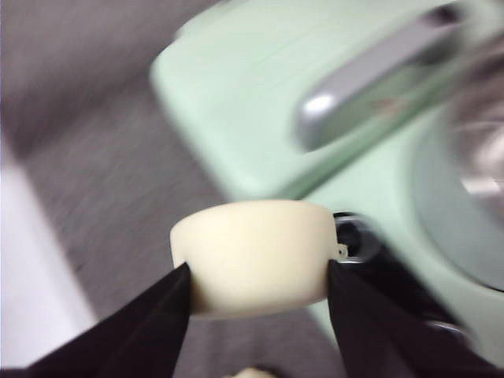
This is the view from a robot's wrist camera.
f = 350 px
Query: Along whichever side is longest, how long is the smooth block near (256, 255) (centimeters)? Answer in JSON.
Result: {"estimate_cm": 5.1}
